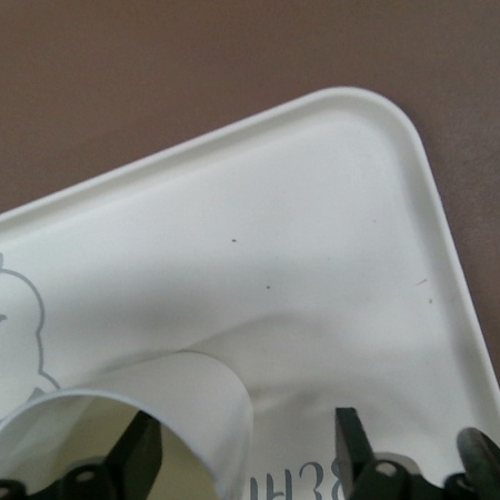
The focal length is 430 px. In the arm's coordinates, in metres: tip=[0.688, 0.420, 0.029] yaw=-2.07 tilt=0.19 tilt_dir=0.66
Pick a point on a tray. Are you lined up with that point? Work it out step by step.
Tray: pixel (283, 222)
Where the gripper would land: (246, 424)
Offset right in the picture ≈ 0.011 m
Offset up in the picture ≈ 0.079 m
Picture right, in the arm's axes = (cos(yaw), sin(yaw)) = (cos(-2.07), sin(-2.07)) = (-0.479, -0.878)
Picture up, in the arm's axes = (-sin(yaw), cos(yaw)) = (0.878, -0.479)
Move = offset right * picture right + offset up * picture up = 0.011 * (-0.479, -0.878) + 0.079 * (0.878, -0.479) = (0.064, -0.047) m
Goal = tip + move = (0.688, 0.420) + (0.064, -0.047) = (0.752, 0.373) m
Distance to move = sqrt(0.064^2 + (-0.047)^2) = 0.079 m
Lined up (within 0.02 m)? 0.079 >= 0.02, so no
